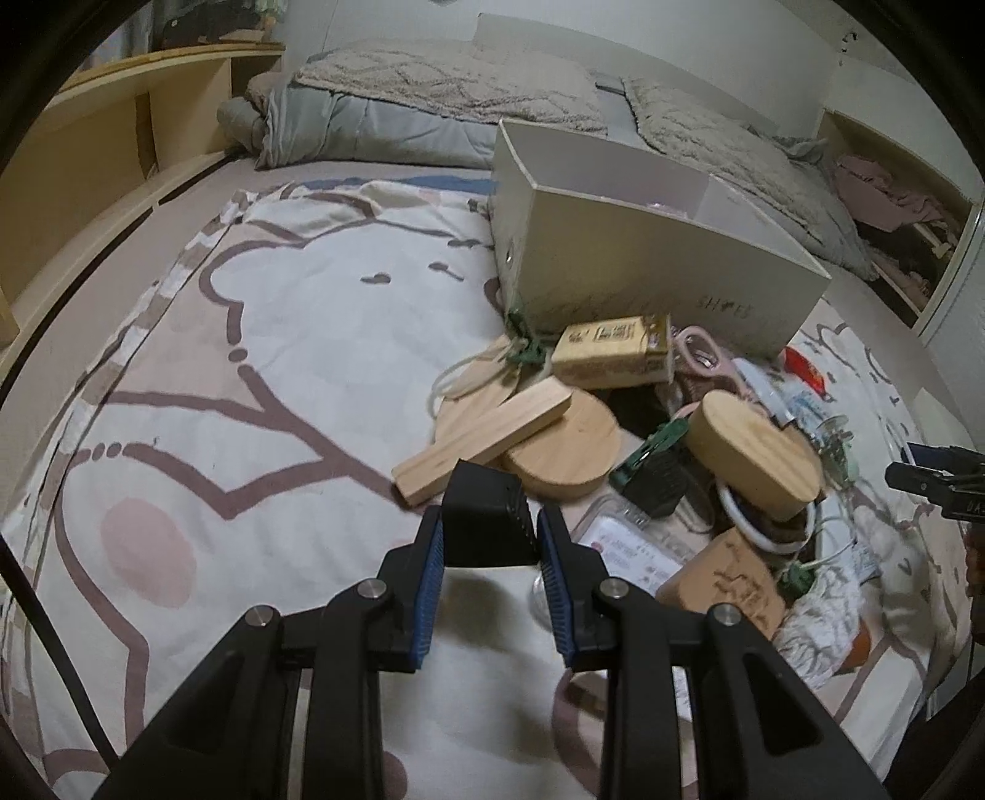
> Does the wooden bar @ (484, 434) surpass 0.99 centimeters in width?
Yes
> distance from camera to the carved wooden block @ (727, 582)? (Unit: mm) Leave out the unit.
138
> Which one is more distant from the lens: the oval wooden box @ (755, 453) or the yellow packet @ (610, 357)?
yellow packet
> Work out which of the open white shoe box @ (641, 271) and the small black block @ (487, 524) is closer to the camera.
small black block
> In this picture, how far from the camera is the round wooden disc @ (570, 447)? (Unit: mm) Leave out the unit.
192
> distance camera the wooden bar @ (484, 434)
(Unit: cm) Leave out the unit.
18.1
